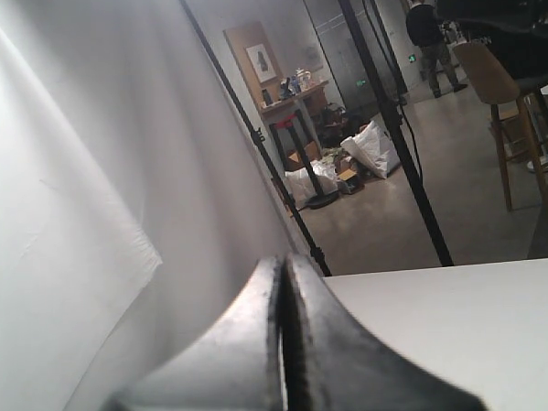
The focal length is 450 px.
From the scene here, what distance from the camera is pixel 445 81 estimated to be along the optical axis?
4000 millimetres

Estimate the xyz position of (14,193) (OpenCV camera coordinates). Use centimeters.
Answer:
(-48.1, -2.3, 84.9)

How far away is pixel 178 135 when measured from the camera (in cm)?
115.4

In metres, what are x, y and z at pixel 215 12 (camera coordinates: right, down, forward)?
(-0.432, -1.427, 3.296)

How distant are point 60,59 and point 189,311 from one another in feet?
2.069

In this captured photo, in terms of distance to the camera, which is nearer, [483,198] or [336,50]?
[483,198]

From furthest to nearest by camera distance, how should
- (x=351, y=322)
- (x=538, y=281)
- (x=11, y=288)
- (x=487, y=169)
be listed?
(x=487, y=169)
(x=11, y=288)
(x=538, y=281)
(x=351, y=322)

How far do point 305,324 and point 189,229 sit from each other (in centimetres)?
105.9

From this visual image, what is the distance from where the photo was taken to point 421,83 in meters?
4.021

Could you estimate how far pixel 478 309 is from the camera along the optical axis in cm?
67.5

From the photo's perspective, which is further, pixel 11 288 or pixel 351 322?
pixel 11 288

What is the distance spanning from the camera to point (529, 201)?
2.277 metres

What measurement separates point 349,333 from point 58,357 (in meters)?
0.910

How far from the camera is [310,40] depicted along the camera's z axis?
3694 millimetres

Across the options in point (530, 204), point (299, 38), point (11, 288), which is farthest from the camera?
point (299, 38)

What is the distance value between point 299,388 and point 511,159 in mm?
2866

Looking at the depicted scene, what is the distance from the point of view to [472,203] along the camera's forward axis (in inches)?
99.06

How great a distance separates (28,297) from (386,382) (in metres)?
0.907

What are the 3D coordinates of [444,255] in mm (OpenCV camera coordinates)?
(518, 153, 1381)

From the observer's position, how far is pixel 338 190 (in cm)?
323.5

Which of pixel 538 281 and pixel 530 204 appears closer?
pixel 538 281

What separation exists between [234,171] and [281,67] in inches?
99.45

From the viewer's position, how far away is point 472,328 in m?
0.647
